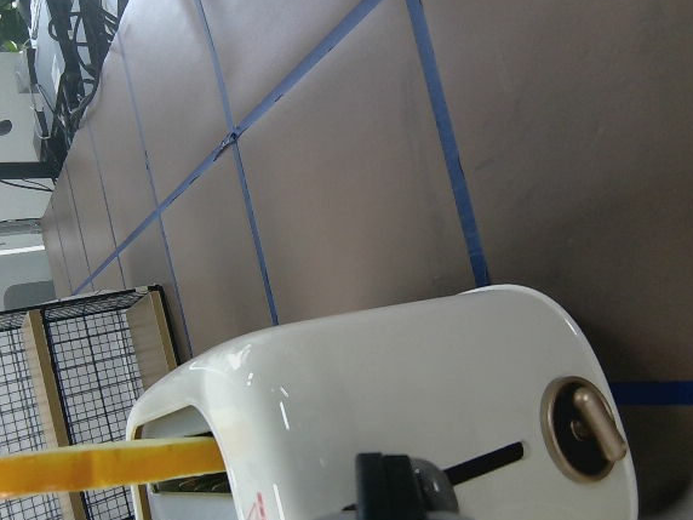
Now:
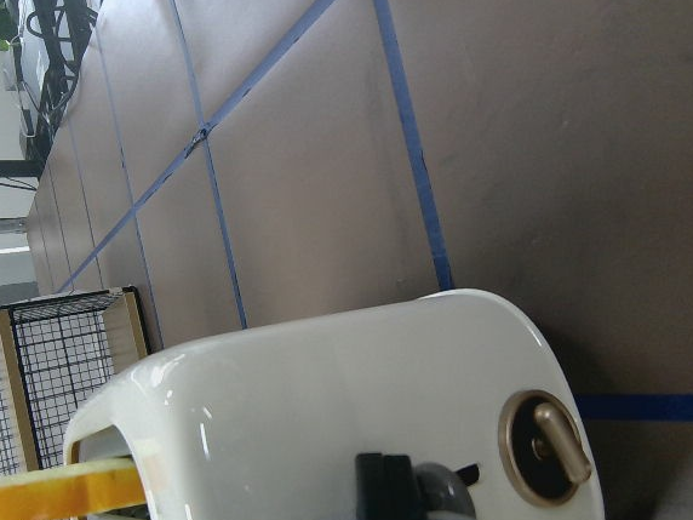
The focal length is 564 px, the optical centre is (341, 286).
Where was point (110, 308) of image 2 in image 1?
[134, 306]
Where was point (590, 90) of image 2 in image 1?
[625, 100]
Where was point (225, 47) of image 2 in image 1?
[256, 55]
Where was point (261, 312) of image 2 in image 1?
[293, 309]
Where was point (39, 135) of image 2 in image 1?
[53, 136]
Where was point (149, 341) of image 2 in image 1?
[175, 338]
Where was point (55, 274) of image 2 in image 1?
[73, 274]
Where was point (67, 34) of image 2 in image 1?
[83, 38]
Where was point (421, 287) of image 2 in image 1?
[458, 284]
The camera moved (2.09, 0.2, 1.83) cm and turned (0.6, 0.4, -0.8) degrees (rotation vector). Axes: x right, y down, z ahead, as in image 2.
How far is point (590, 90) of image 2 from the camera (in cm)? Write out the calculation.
Match in image 1: (625, 100)
Lens distortion: small
Corrected for the turn = (625, 100) rotated by (-0.6, -0.4, 0.8) degrees = (622, 111)
Parallax in x = 622 - 590 = 32 px
Pixels from centre = 622 - 341 = 281 px
Depth = (focal length * move right - pixels from centre * move ahead) / parallax = (564 * 2.09 - 281 * 1.83) / 32 = (1178.76 - 514.23) / 32 = 664.53 / 32 = 20.8 cm
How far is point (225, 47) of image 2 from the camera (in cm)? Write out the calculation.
Match in image 1: (256, 55)
Lens distortion: small
Corrected for the turn = (256, 55) rotated by (-0.6, -0.4, 0.8) degrees = (256, 60)
Parallax in x = 256 - 225 = 31 px
Pixels from centre = 256 - 341 = -85 px
Depth = (focal length * move right - pixels from centre * move ahead) / parallax = (564 * 2.09 - (-85) * 1.83) / 31 = (1178.76 - (-155.55)) / 31 = 1334.31 / 31 = 43.0 cm
